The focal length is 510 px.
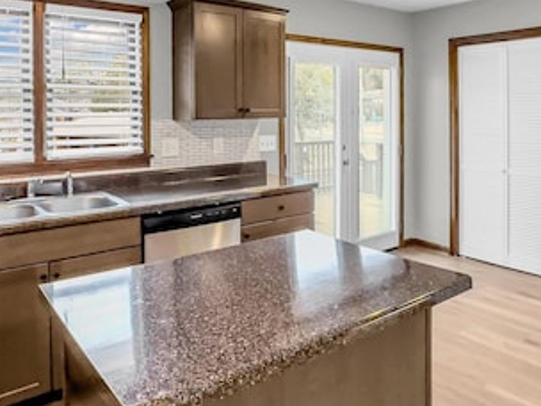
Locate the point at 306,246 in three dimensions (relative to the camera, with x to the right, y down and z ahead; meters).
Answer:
(0.14, 0.15, 2.04)

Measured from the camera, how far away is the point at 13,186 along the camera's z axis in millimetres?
2985

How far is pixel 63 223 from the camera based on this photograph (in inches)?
103

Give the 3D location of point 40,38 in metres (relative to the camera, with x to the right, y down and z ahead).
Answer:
(-1.39, -1.00, 3.00)

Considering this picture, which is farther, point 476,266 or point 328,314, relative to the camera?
point 476,266

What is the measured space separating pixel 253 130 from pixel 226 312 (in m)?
2.78

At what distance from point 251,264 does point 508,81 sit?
3587 millimetres

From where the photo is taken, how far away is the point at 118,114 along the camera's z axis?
3.39 m

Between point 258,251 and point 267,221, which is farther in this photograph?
point 267,221

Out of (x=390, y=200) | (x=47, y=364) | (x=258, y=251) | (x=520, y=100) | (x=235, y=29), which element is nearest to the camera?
(x=258, y=251)

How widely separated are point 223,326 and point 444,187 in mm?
4226

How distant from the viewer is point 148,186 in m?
3.52

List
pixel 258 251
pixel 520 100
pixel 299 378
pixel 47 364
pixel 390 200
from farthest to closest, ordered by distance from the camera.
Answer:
pixel 390 200, pixel 520 100, pixel 47 364, pixel 258 251, pixel 299 378

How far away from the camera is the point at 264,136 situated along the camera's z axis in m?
4.12

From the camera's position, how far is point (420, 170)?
17.3 feet

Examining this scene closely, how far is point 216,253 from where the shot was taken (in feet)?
6.51

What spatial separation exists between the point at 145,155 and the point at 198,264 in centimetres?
184

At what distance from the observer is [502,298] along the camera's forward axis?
4.02 meters

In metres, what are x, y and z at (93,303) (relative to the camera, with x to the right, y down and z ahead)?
(-0.48, 0.26, 1.49)

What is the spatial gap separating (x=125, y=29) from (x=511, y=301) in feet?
11.2

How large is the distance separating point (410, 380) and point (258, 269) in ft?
1.85

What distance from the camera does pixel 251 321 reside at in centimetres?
133

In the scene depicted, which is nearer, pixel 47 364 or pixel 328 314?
pixel 328 314
